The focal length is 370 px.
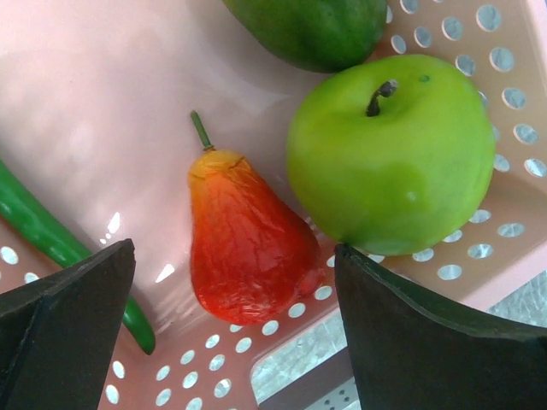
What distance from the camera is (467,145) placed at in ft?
0.416

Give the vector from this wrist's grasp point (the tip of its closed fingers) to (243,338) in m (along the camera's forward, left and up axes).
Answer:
(0.021, -0.003, -0.043)

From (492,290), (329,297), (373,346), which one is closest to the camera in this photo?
(373,346)

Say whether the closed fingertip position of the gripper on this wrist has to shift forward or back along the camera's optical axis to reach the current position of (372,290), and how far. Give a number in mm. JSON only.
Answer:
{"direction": "back", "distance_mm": 44}

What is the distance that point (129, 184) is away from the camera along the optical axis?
17.5 centimetres

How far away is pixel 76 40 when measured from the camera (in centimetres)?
15.4

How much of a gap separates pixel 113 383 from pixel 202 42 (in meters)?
0.157

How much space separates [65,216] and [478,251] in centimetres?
18.0

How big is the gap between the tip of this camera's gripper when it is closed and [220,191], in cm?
2.4

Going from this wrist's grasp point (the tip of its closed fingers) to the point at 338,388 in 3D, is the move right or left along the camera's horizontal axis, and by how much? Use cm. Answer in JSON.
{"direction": "right", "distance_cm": 4.2}

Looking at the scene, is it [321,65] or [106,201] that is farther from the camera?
[106,201]

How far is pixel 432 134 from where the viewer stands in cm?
12.3

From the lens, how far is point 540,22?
0.120m

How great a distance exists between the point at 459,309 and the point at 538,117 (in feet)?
0.291

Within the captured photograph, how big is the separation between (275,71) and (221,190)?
0.229ft

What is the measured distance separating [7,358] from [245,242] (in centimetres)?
8.9

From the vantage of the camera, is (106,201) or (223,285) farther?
(106,201)

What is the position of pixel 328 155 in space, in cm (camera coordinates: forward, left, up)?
(13.2, -1.9, 1.8)

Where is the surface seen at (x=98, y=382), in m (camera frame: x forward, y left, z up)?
(0.111, 0.054, -0.055)

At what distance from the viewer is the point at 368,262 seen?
120 millimetres

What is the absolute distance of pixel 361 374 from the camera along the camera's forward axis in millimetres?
114

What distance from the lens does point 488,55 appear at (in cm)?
13.5

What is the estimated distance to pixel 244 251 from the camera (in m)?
0.145

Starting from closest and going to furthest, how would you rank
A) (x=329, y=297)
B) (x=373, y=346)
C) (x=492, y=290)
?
(x=373, y=346), (x=492, y=290), (x=329, y=297)

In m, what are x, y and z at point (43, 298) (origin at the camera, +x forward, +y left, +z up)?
(0.082, 0.054, -0.022)

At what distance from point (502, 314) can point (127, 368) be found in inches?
9.52

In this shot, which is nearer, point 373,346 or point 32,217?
point 373,346
